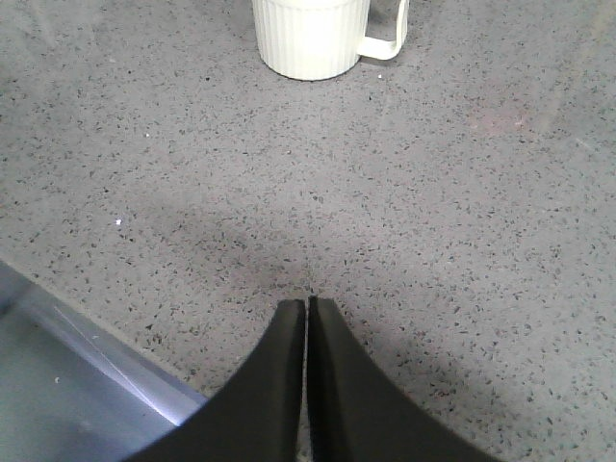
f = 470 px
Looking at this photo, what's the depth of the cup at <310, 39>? 299 mm.
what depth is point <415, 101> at 316 mm.
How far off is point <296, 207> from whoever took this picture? 262 mm.
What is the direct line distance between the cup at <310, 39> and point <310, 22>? 12 mm.
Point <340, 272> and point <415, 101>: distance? 143 mm.
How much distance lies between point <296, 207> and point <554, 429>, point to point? 156 mm.
